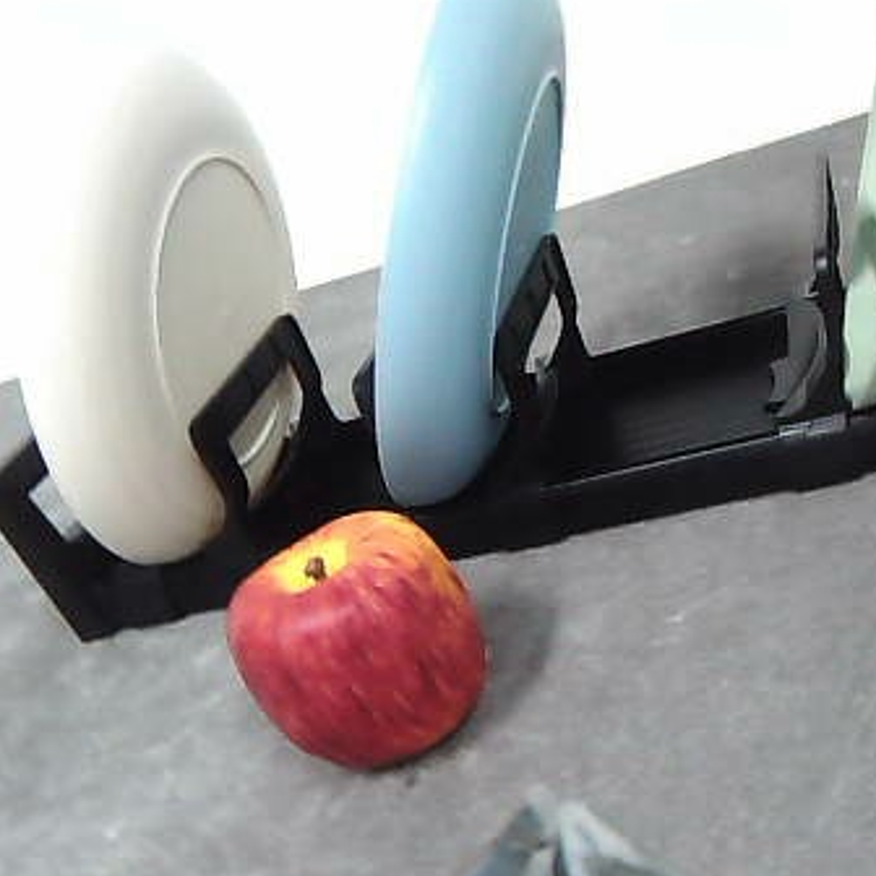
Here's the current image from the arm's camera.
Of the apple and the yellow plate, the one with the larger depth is the yellow plate.
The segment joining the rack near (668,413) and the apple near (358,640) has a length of 0.197 metres.
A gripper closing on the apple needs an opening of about 0.067 metres.
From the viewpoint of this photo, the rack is 0.470 metres away.
